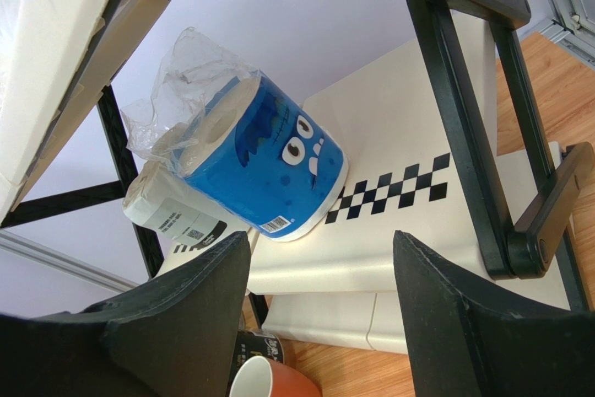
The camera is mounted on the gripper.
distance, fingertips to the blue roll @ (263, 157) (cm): 12.7
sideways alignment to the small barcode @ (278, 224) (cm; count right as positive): -3.4
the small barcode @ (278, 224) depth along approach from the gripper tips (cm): 8.7
